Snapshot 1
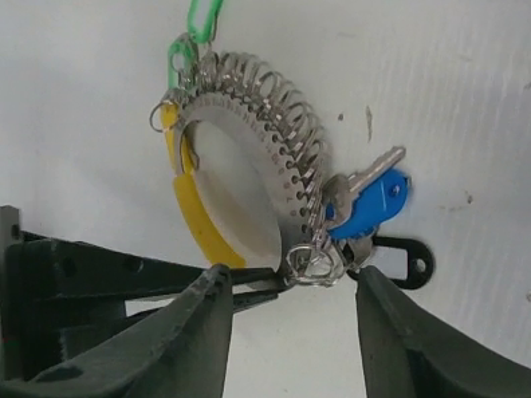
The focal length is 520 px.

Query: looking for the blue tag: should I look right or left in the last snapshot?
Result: Right
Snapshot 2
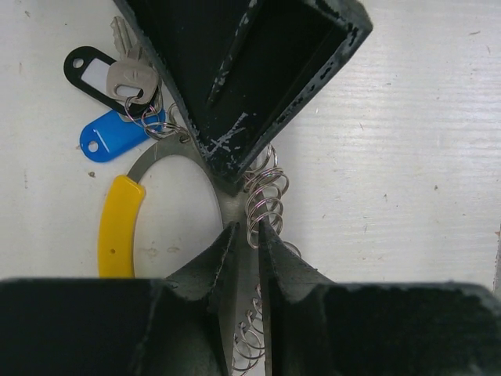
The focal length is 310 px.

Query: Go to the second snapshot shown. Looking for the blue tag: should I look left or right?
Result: Left
